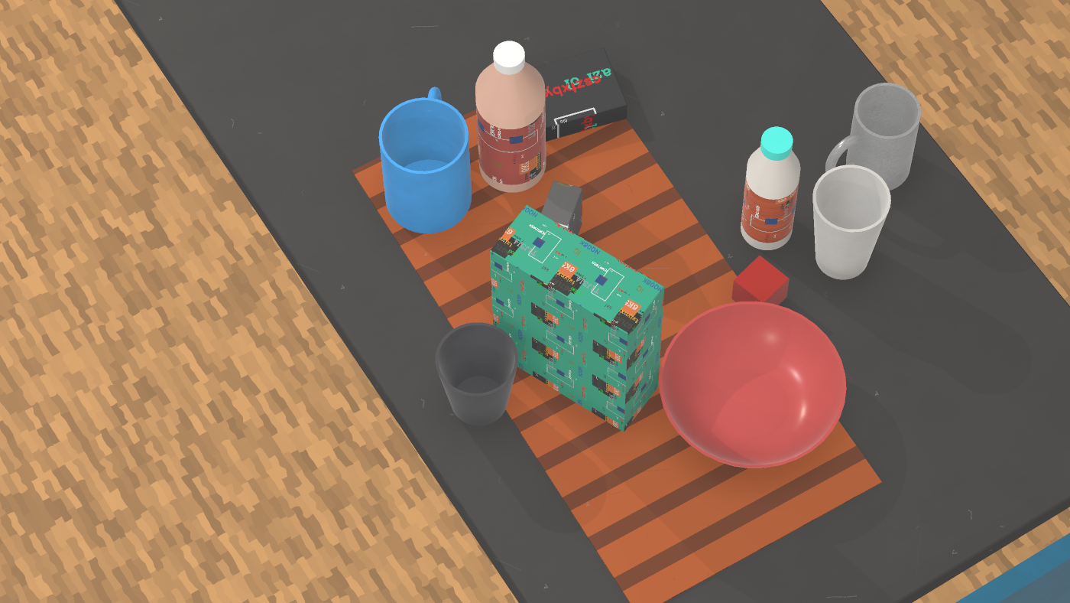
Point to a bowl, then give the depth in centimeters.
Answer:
(752, 384), 279.6 centimeters

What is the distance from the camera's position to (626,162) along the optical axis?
292.2cm

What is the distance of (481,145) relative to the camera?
2.86m

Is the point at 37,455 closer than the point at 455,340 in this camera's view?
No

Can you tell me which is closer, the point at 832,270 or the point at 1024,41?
the point at 832,270

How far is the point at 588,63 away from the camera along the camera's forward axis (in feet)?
9.67

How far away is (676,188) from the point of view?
2.91 meters

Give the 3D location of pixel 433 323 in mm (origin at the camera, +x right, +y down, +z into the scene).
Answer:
(-99, 21, 2839)

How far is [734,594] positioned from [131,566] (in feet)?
3.88

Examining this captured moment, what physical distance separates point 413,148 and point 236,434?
0.94m

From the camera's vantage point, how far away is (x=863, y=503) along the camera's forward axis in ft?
8.99

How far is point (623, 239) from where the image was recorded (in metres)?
2.88

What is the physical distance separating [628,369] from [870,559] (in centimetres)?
29.3

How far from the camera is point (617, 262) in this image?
103.77 inches

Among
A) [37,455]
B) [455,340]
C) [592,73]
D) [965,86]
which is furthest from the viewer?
[965,86]

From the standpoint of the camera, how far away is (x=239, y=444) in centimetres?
373.1

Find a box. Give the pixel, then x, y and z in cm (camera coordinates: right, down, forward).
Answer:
(578, 317), at (3.9, 1.4, 263.8)

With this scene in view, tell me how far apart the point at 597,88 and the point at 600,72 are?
0.064ft

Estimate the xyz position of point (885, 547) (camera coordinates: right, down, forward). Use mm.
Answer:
(329, 231, 2720)
